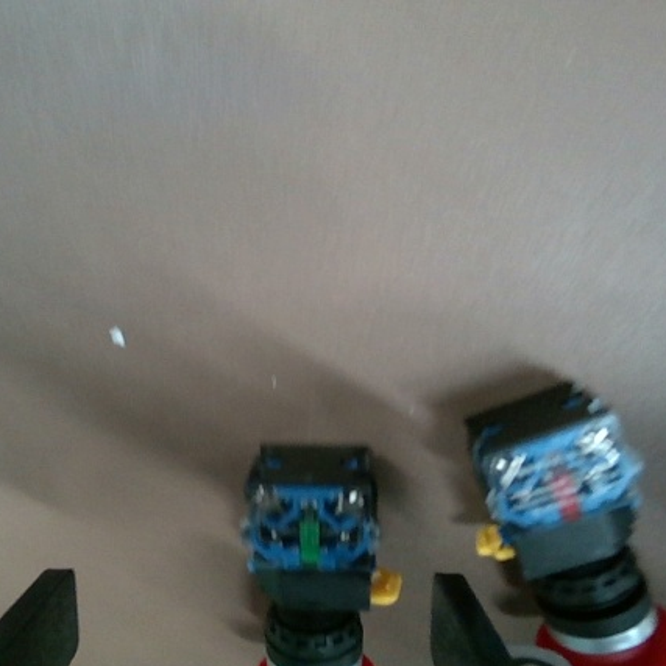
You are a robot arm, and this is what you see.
L/R of the red button at (315, 602) w.r.t. gripper:
Right.
the red button at (315, 602) camera depth:
0.16 metres.
